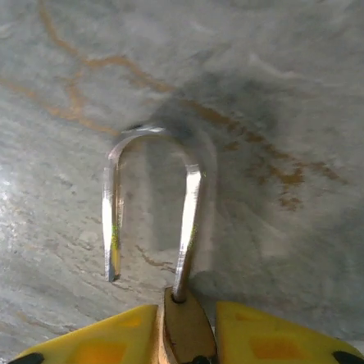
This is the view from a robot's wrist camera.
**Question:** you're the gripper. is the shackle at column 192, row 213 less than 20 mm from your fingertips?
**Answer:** No.

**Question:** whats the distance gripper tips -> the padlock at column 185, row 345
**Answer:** 1.2 cm.

